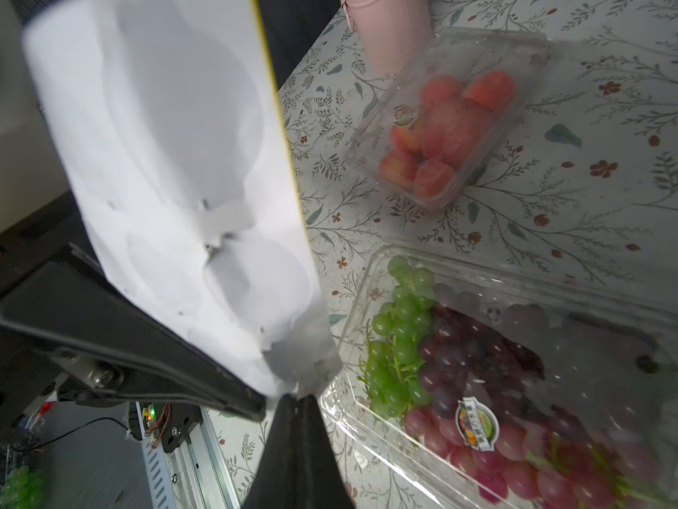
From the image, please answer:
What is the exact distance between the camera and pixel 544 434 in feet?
0.622

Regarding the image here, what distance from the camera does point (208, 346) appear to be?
77 millimetres

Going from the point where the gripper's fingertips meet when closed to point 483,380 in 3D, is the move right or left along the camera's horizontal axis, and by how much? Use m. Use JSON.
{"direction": "right", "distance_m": 0.101}

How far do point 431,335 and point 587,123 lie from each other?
0.774 feet

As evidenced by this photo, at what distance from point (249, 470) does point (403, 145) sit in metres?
0.370

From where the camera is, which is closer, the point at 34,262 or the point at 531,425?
the point at 34,262

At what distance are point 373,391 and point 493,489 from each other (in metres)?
0.095

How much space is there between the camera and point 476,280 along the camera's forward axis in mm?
282

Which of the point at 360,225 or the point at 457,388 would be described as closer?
the point at 457,388

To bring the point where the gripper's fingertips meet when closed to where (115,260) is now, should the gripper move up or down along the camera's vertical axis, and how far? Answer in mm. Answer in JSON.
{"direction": "up", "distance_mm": 48}

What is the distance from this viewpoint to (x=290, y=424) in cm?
7.5

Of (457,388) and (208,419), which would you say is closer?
(457,388)

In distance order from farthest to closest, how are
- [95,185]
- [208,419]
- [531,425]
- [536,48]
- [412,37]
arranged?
[412,37], [208,419], [536,48], [531,425], [95,185]

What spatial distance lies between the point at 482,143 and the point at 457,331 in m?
0.158

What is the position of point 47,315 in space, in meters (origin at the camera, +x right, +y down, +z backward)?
(-0.081, 0.016, -0.069)

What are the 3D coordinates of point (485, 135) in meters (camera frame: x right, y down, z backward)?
(0.129, -0.101, -0.275)

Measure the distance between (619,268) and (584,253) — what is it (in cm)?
2.2

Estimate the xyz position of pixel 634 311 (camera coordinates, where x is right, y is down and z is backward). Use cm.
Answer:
(20.8, 3.8, -23.4)

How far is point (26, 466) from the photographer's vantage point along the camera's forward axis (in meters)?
0.449

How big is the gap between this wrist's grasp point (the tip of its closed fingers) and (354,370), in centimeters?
21.8

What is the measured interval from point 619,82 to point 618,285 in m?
0.180

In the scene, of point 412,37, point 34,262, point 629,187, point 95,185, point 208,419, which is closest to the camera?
point 95,185

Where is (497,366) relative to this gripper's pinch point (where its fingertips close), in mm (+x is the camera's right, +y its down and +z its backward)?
(113, 18, -106)

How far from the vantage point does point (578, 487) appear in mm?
181

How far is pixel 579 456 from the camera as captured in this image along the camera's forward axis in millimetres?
185

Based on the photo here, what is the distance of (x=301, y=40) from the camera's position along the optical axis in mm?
602

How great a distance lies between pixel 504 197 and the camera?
302 mm
